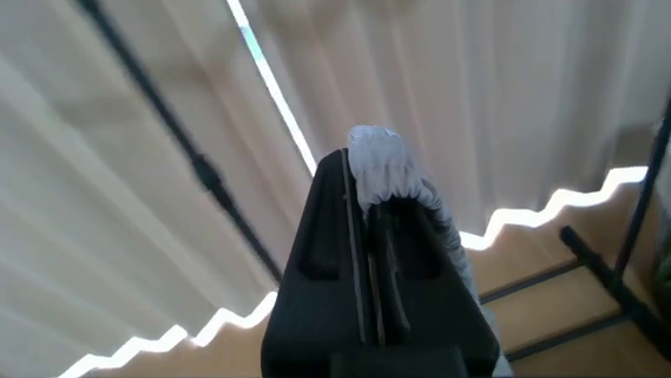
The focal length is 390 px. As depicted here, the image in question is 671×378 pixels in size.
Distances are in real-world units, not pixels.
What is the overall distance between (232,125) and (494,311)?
0.864 meters

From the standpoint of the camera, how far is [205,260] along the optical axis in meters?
1.096

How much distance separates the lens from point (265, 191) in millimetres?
994

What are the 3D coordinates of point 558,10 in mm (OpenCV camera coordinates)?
(453, -365, 775)

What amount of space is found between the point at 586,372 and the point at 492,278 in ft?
1.025

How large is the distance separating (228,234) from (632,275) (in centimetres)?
108.3

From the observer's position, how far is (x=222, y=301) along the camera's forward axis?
1249 mm

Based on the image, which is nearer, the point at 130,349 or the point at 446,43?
the point at 446,43

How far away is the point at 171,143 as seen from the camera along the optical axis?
79.3cm

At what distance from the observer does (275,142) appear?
846mm

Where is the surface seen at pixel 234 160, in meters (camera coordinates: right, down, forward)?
(-0.239, -0.069, 0.889)

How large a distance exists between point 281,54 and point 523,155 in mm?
714

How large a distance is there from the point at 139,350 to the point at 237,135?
966 mm

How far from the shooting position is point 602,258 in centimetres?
106.8

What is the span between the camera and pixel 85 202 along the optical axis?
0.899 meters

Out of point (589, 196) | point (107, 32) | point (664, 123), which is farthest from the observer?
point (589, 196)

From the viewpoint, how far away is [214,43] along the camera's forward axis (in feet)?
2.273

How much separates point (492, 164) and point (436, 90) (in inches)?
12.98

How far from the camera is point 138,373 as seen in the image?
50.90 inches

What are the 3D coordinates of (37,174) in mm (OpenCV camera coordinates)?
(-658, -33, 817)

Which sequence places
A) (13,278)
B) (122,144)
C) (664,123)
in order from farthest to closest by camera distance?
(13,278) > (122,144) > (664,123)

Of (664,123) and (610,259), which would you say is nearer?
(664,123)

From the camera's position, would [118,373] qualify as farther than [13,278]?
Yes
